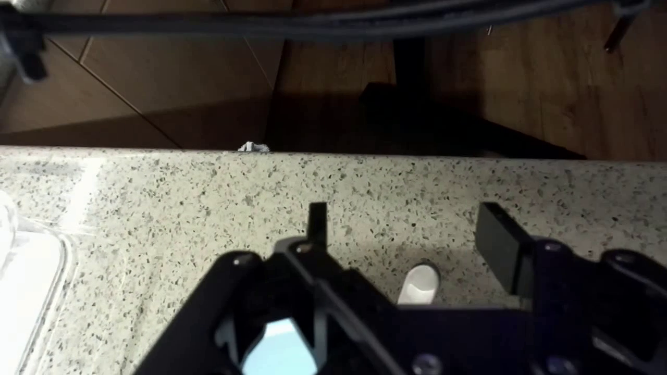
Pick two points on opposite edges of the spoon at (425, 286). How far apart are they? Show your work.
Physical span: about 2.1 cm
Endpoints: (404, 280), (437, 290)
Apparent span = sqrt((437 - 404)^2 + (290 - 280)^2) = 34 px
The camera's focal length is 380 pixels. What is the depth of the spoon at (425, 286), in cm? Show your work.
Depth = focal length * physical span / apparent span = 380 * 2.1 / 34 = 23.5 cm
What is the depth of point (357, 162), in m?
0.289
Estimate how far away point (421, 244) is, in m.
0.258
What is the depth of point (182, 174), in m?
0.313
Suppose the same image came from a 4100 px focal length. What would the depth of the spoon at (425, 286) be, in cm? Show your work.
Depth = focal length * physical span / apparent span = 4100 * 2.1 / 34 = 253.2 cm
